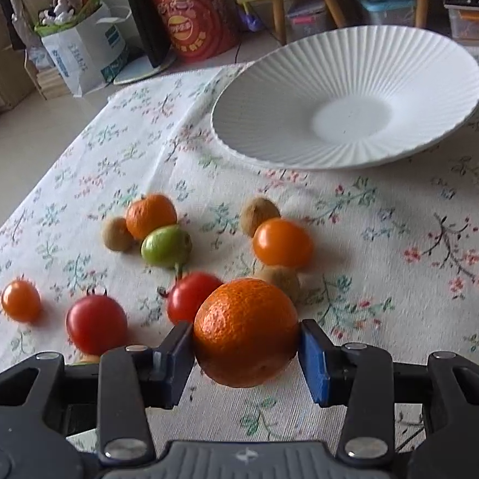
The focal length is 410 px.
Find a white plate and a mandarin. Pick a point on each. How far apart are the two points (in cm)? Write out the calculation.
White plate: at (359, 96), depth ≈ 32.6 cm
Mandarin: at (247, 328), depth ≈ 12.5 cm
Gap in the image plane ≈ 17.7 cm
Depth gap = 32.6 - 12.5 = 20.1 cm
Total distance = √(gap in the image plane² + depth gap²) = √(17.7² + 20.1²) = 26.8 cm
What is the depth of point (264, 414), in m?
0.188
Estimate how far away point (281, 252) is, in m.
0.229
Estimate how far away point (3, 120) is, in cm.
185.3
